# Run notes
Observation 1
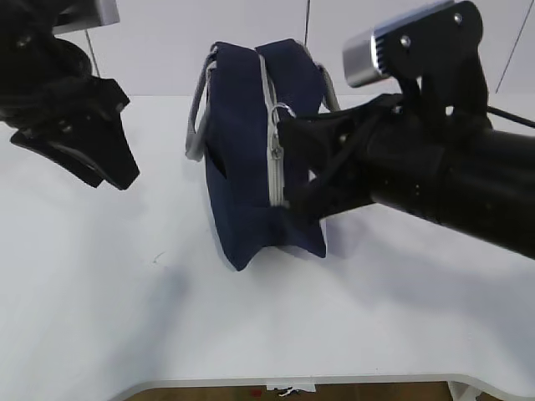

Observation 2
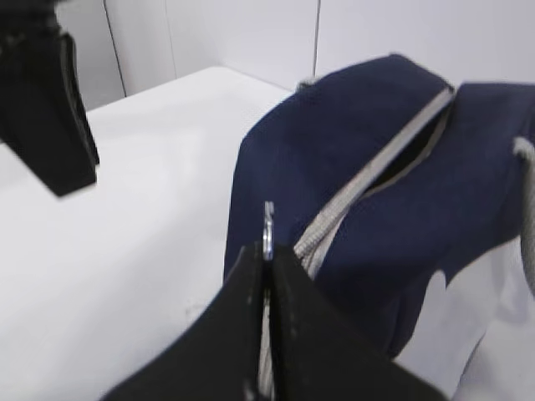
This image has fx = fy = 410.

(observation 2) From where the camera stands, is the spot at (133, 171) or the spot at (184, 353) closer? the spot at (184, 353)
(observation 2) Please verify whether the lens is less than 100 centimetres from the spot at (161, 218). yes
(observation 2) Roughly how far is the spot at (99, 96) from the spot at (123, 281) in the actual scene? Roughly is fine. 90 centimetres
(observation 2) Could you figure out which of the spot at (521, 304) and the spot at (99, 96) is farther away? the spot at (99, 96)
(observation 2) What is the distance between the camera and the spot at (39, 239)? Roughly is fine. 47 centimetres
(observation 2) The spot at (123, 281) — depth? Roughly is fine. 42 centimetres
